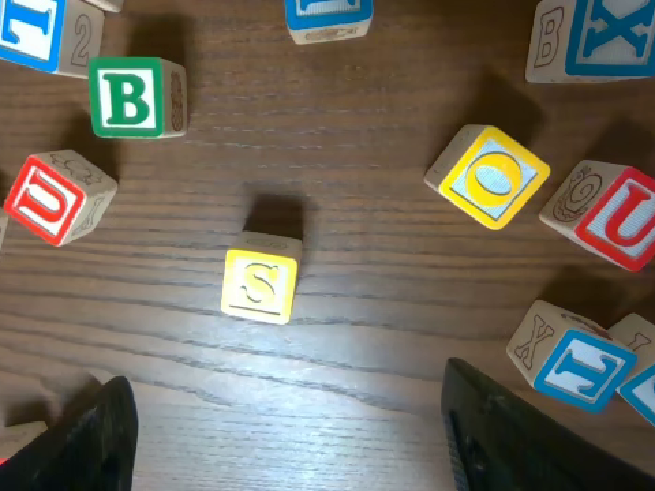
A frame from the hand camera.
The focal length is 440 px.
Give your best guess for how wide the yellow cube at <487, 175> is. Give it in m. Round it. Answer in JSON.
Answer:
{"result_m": 0.04}
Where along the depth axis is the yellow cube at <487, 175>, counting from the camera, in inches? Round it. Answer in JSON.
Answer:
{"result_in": 6}
